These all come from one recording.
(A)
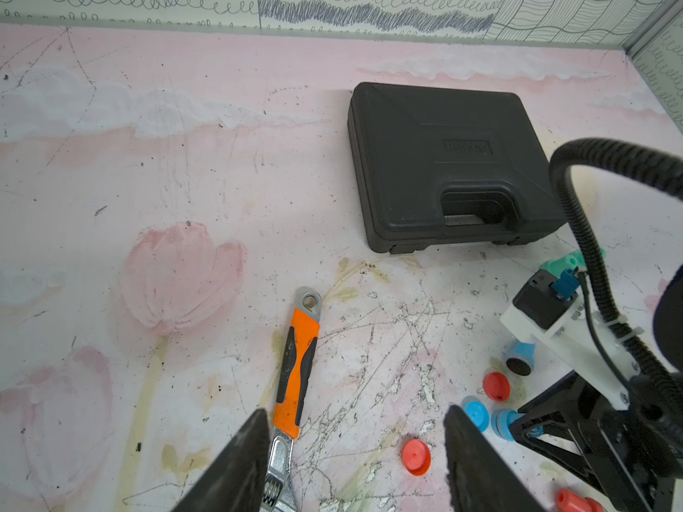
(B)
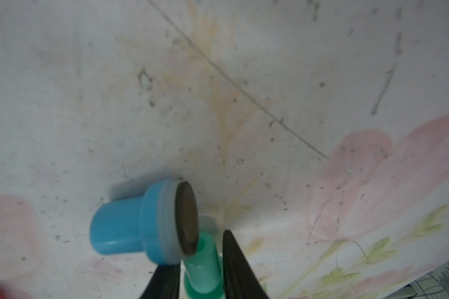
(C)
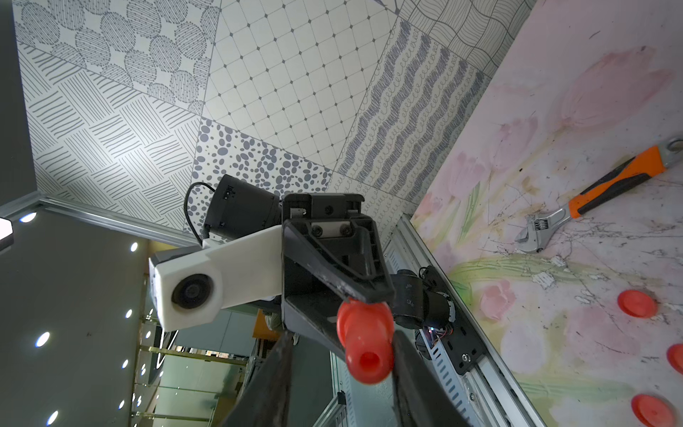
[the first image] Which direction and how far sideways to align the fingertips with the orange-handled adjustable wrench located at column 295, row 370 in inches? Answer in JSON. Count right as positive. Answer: {"right_in": -2.2}
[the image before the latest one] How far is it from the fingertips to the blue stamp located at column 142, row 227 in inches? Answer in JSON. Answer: {"result_in": 2.0}
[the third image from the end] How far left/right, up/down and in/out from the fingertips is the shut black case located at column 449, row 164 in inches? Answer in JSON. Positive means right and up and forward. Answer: {"right_in": 3.9, "up_in": 1.0, "forward_in": 10.5}
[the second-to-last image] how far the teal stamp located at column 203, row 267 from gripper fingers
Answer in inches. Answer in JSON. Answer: {"result_in": 0.6}
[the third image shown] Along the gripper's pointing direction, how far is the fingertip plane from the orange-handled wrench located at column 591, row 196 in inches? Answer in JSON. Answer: {"result_in": 8.7}
